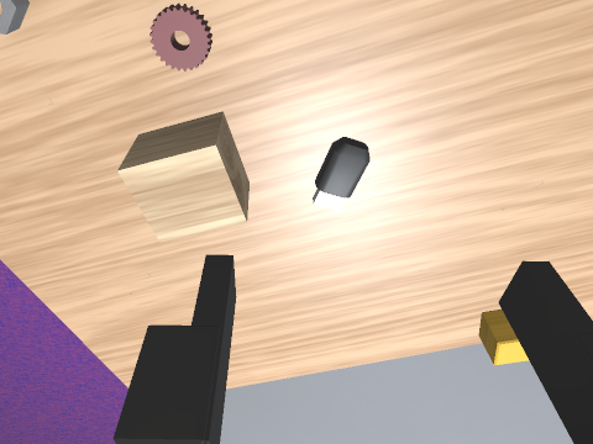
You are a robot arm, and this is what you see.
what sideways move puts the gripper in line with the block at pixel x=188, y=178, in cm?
7.9 cm left.
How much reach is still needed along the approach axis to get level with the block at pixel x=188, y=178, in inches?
About 3.3 in.
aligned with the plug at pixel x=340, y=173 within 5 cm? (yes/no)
Yes.
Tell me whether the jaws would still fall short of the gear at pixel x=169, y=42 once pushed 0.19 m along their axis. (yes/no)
No.
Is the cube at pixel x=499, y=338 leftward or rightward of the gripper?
Right.
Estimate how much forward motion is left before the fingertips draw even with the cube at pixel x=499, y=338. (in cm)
About 9.9 cm.
